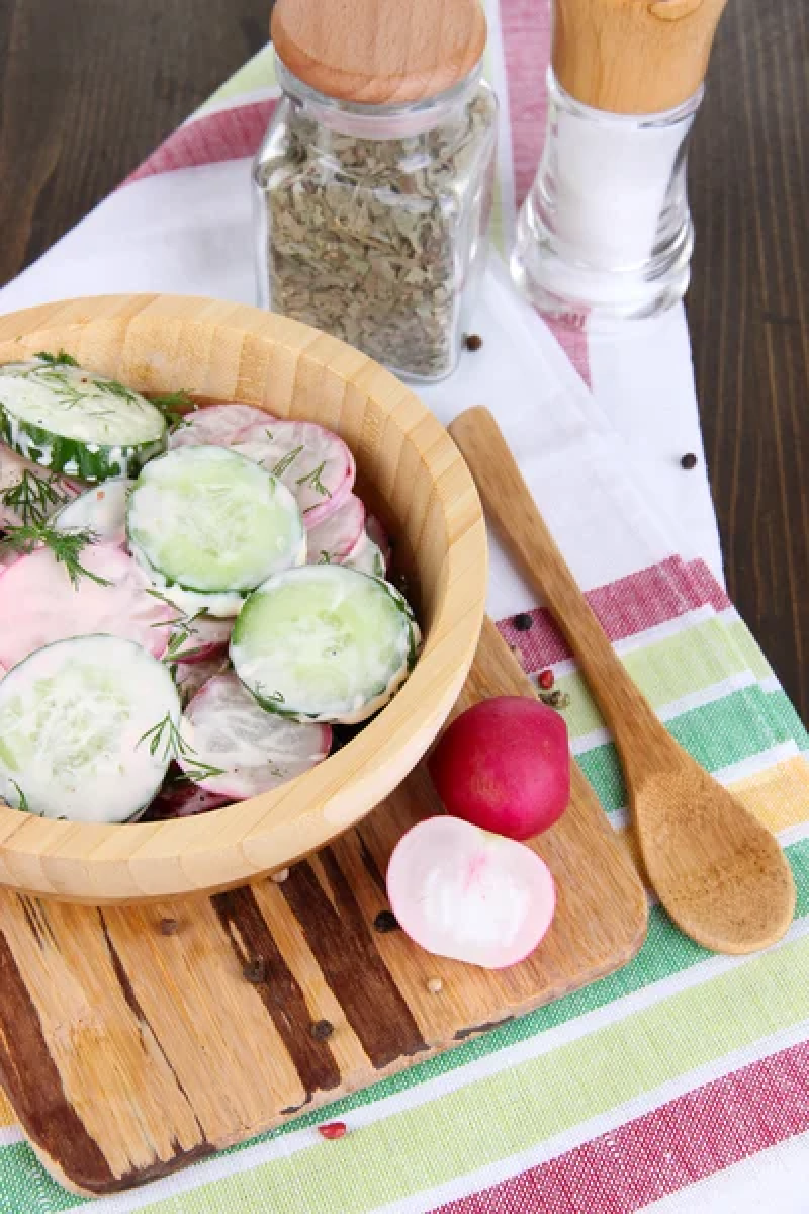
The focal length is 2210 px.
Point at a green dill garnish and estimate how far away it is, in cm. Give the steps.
Position in the image: (176, 749)
Endpoints: (148, 729), (211, 777)
Apparent size = √((211 - 148)² + (777 - 729)²) = 79 px
Actual size ≈ 1.7 cm
Depth = focal length × actual size / apparent size = 2210 × 1.7 / 79 = 47.6 cm
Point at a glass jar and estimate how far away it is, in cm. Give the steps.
Position in the image: (379, 219)
Endpoints: (367, 106), (399, 373)
Apparent size = √((399 - 367)² + (373 - 106)²) = 269 px
Actual size ≈ 6.9 cm
Depth = focal length × actual size / apparent size = 2210 × 6.9 / 269 = 56.7 cm
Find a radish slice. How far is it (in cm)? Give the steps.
Position in the image: (470, 893)
Endpoints: (393, 854), (547, 929)
Apparent size = √((547 - 393)² + (929 - 854)²) = 171 px
Actual size ≈ 3.8 cm
Depth = focal length × actual size / apparent size = 2210 × 3.8 / 171 = 49.1 cm
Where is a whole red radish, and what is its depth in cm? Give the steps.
Position in the image: (504, 765)
Endpoints: (447, 731), (567, 804)
Apparent size = √((567 - 447)² + (804 - 731)²) = 140 px
Actual size ≈ 3.2 cm
Depth = focal length × actual size / apparent size = 2210 × 3.2 / 140 = 50.5 cm
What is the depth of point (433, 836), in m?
0.497
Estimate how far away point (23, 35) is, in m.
0.725
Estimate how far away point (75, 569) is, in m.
0.482
